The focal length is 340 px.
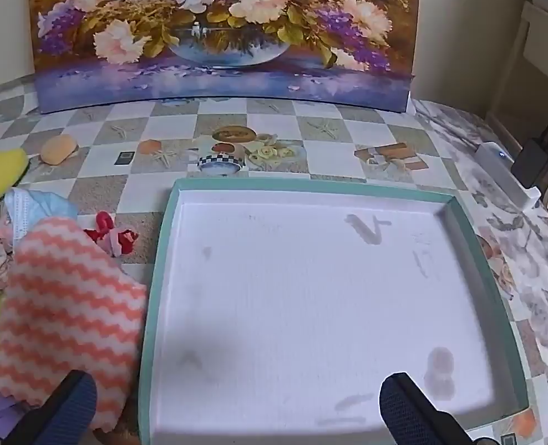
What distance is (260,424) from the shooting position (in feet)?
0.645

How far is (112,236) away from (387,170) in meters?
0.314

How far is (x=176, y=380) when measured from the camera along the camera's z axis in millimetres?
210

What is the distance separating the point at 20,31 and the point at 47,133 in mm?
272

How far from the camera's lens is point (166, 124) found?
422mm

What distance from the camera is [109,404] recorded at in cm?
17.5

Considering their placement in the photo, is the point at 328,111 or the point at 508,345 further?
the point at 328,111

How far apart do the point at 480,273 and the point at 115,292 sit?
31.8cm

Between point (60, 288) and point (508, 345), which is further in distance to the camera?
point (508, 345)

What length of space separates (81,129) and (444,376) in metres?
0.515

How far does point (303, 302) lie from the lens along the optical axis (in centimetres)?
26.3

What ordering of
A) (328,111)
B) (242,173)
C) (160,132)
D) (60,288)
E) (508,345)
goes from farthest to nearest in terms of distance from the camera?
(328,111), (160,132), (242,173), (508,345), (60,288)

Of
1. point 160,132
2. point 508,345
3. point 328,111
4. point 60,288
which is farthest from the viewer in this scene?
point 328,111

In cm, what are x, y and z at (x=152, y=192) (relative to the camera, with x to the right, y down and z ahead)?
(-12.4, -3.4, 33.5)

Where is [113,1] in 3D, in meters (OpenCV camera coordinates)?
(-0.215, -0.333, 0.378)

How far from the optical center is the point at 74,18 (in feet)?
1.244

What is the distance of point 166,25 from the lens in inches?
16.23

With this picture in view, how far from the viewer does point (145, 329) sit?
217 mm

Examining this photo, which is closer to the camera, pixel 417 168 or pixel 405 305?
pixel 405 305

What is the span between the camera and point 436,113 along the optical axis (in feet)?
1.770

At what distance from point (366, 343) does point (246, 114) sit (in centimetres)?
33.3

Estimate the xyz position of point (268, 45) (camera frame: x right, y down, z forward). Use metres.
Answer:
(-0.001, -0.256, 0.445)

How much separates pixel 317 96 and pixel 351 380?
40.4 cm
